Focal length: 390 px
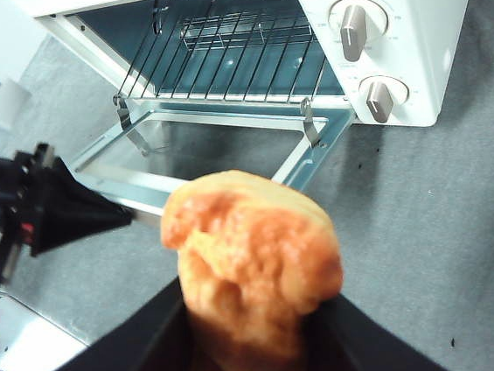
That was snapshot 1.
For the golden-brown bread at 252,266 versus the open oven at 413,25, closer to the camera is the golden-brown bread.
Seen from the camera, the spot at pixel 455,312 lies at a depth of 0.290 m.
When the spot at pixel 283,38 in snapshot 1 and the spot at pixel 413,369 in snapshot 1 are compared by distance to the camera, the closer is the spot at pixel 413,369 in snapshot 1.
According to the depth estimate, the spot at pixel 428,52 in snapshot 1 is 0.267 m from the camera.
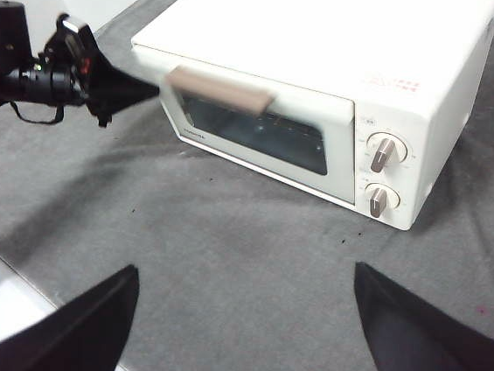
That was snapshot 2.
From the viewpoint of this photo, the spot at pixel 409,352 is 0.089 m away.
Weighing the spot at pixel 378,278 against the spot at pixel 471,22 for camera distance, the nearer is the spot at pixel 378,278.
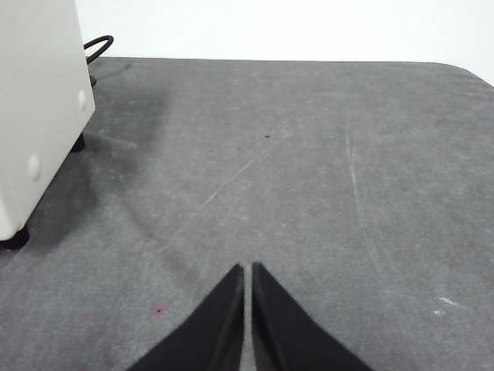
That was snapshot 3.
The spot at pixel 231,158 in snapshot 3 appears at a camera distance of 0.407 m.
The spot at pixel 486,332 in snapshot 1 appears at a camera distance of 0.276 m.
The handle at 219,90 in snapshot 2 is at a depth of 0.415 m.
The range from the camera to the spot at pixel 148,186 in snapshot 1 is 0.406 m.
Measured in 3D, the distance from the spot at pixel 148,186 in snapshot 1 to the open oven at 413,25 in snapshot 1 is 0.280 m.
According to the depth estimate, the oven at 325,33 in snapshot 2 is 0.406 m from the camera.
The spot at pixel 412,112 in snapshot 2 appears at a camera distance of 0.319 m.
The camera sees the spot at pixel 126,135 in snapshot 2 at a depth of 0.688 m.
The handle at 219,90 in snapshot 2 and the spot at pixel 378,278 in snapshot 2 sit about 0.338 m from each other.
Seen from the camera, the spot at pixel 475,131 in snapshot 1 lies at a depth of 0.335 m.
